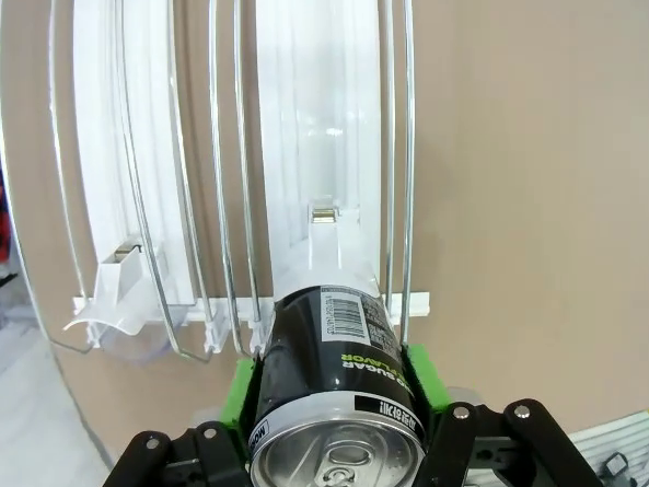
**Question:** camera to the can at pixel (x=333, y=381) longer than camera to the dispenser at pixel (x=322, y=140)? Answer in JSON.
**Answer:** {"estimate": false}

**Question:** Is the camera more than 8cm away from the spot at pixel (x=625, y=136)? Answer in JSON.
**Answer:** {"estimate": true}

